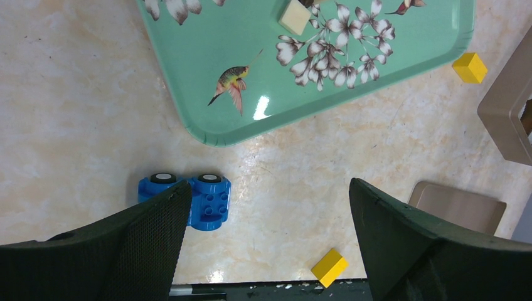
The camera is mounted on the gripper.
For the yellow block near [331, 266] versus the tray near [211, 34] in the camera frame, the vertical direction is down.
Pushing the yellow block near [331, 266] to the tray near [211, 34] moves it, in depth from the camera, closer
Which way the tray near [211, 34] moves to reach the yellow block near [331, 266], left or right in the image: right.
